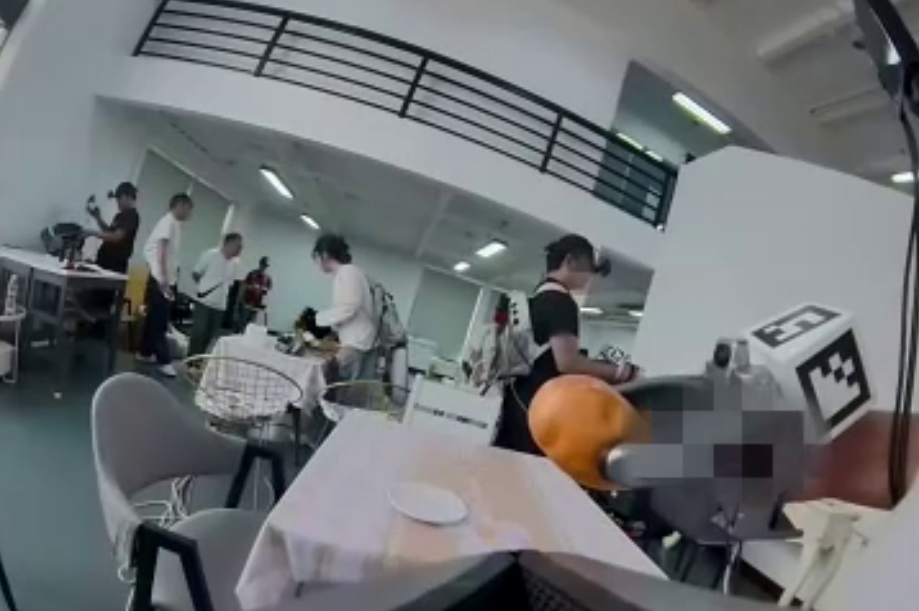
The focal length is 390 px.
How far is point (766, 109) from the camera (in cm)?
455.6
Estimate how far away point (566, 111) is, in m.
3.74
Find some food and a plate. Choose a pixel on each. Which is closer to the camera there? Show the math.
Food: pixel (578, 430), depth ≈ 22.8 cm
Plate: pixel (427, 507), depth ≈ 68.8 cm
Depths: 22.8 < 68.8
Closer to the camera: food
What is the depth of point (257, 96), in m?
2.79
